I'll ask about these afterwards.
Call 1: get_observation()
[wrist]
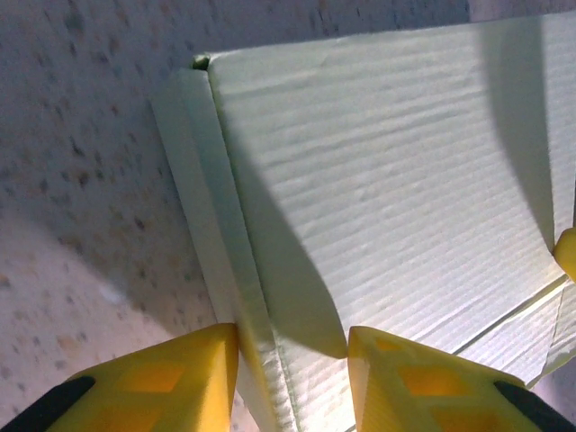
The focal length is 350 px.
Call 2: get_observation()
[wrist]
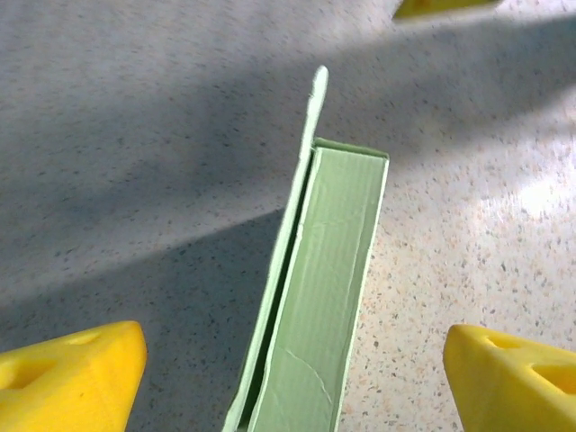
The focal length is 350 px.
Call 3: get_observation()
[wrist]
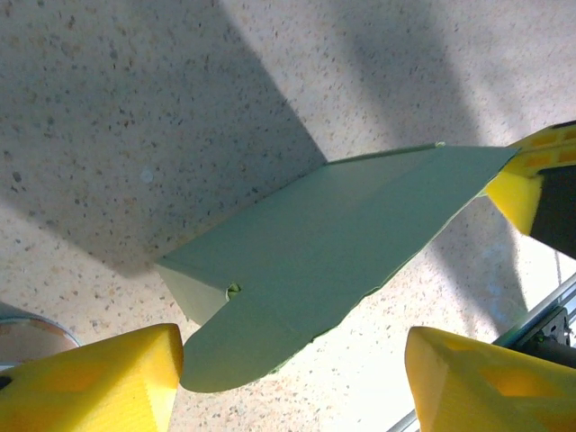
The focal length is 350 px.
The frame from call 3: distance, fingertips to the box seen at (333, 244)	53 mm.
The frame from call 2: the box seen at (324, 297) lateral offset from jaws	Right by 15 mm.
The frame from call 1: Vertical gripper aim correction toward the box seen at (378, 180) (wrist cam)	Up.
